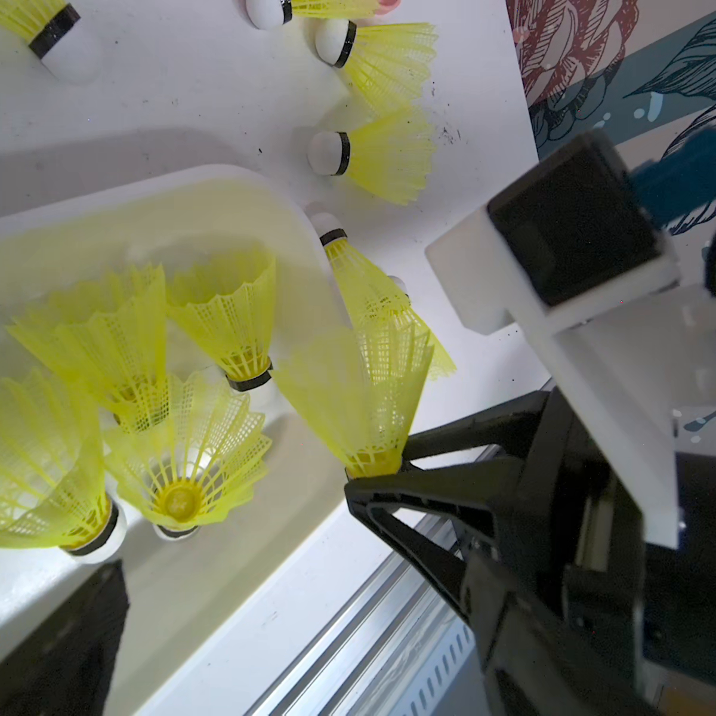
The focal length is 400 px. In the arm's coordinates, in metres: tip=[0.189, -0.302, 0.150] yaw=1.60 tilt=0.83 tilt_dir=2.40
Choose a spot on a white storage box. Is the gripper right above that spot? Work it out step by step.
White storage box: pixel (243, 180)
Going straight down, the gripper lands at: (162, 491)
Offset right in the picture ≈ 0.020 m
Offset up in the picture ≈ 0.125 m
Picture right, in the arm's axes = (cos(yaw), sin(yaw)) = (cos(1.60), sin(1.60)) = (-0.029, 1.000)
Picture up, in the arm's axes = (-sin(yaw), cos(yaw)) = (-1.000, -0.029)
Move = offset right × picture right + offset up × picture up = 0.020 × (-0.029, 1.000) + 0.125 × (-1.000, -0.029) = (-0.126, 0.016) m
New position = tip + move = (0.189, -0.302) + (-0.126, 0.016) = (0.063, -0.286) m
Distance to move = √((-0.126)² + 0.016²) = 0.127 m
Lined up (within 0.02 m)? 0.127 ≥ 0.02, so no
